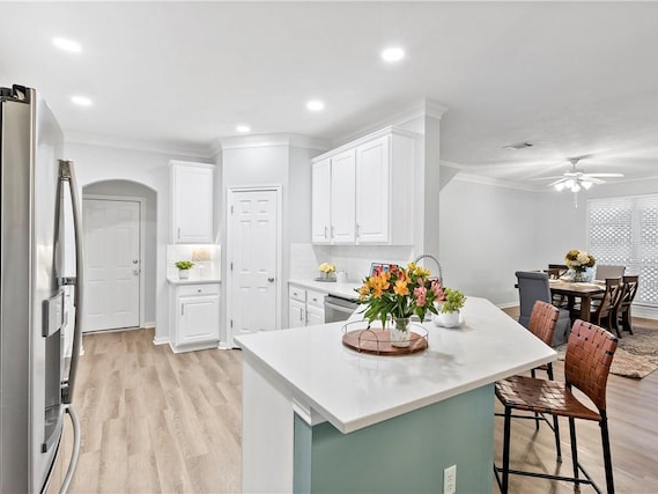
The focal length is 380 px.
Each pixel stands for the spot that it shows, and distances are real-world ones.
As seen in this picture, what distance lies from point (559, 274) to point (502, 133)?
3351mm

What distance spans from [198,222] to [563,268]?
6.45 metres

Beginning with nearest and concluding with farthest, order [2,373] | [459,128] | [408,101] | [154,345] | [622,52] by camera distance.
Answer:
[2,373] → [622,52] → [408,101] → [459,128] → [154,345]

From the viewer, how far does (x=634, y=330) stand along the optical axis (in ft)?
19.4

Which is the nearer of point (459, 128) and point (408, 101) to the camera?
point (408, 101)

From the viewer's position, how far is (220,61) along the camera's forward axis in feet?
9.15

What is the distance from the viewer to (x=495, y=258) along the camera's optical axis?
7620 mm

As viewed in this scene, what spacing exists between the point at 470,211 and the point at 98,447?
6543mm

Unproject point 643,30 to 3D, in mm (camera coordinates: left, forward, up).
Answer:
(-1914, 2270, 1315)

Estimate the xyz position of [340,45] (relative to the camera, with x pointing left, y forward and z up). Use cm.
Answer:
(-8, 251, 132)

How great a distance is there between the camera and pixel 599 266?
6575 mm

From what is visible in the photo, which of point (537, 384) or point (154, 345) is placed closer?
point (537, 384)

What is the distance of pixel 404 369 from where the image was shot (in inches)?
55.1

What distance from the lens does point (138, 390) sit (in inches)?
137

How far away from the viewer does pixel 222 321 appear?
4.91 meters

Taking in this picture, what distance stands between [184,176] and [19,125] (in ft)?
13.5

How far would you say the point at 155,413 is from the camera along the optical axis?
3.00m

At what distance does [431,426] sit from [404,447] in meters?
0.14

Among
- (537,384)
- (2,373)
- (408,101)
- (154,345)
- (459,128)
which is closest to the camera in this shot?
(2,373)

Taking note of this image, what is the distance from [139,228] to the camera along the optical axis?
19.6 feet

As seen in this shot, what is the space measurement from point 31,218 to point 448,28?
2.32 m

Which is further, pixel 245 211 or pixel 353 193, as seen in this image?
pixel 245 211

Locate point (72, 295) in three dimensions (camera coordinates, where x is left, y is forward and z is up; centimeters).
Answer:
(259, 393, -49)
